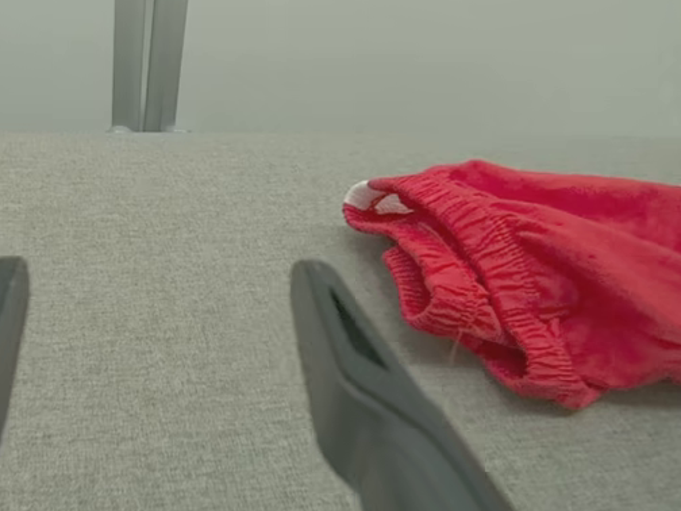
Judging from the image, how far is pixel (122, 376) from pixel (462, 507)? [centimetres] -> Around 18.5 centimetres.
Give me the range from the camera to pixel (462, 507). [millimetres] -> Around 74 millimetres.
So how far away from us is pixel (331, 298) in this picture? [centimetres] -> Around 10.3 centimetres.
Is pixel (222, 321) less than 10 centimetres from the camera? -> No.
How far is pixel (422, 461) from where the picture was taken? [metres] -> Around 0.080 metres.
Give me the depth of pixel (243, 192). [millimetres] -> Around 371 millimetres.
